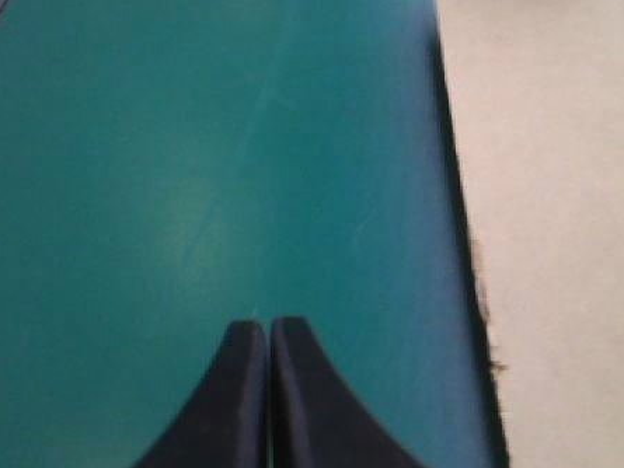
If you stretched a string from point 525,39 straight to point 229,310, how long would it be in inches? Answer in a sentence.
Going straight from point 525,39 to point 229,310 covers 7.7 inches.
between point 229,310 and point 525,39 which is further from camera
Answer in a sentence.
For point 229,310 versus point 525,39, the deeper object is point 525,39.
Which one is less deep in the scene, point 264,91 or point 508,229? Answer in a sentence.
Checking point 264,91 against point 508,229, the one with less depth is point 508,229.
